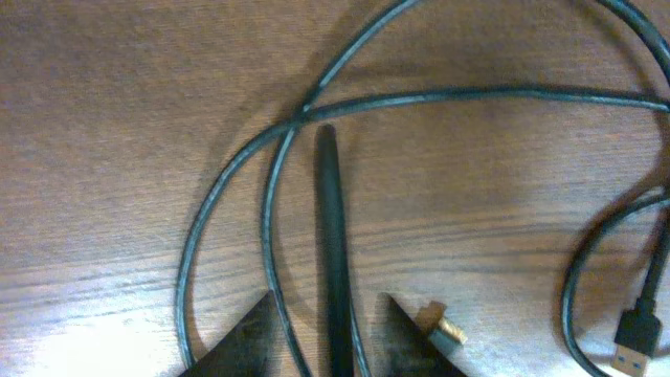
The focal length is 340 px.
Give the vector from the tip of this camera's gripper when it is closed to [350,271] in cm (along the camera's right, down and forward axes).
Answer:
(0.8, 0.9, 8.0)

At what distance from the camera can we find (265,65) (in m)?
0.154

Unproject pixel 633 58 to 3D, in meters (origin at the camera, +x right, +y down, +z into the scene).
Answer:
(0.139, -0.061, 0.157)

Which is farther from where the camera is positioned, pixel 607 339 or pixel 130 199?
pixel 607 339

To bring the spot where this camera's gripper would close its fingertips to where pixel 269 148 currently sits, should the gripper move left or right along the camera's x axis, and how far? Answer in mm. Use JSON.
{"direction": "left", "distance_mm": 31}

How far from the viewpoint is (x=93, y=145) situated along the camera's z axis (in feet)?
0.523

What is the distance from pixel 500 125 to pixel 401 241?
7.4cm

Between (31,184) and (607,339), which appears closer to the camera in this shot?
(31,184)

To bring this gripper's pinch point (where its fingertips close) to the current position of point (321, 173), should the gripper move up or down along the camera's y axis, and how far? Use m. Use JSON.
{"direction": "up", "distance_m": 0.041}

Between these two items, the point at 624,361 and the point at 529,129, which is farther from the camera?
the point at 624,361

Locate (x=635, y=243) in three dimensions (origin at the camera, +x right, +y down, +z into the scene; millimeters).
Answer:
(157, 28, 176)

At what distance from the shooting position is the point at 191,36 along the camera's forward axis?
15.1cm

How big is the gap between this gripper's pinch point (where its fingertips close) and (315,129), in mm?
90

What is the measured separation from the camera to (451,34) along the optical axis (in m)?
0.154

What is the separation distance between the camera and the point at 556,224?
0.173 metres

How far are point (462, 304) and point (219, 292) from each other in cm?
12.8

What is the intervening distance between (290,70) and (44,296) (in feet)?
0.560

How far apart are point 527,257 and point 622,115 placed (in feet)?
0.269

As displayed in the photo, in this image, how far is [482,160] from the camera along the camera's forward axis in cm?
16.5

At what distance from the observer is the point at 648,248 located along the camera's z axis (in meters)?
0.177

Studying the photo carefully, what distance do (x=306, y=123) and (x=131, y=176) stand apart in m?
0.088

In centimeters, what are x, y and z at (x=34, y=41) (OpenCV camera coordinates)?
(-13.4, -6.6, 15.0)

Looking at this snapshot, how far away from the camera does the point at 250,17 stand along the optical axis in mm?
150

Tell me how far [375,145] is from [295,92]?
4.4 cm

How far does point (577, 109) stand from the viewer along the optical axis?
0.162 meters
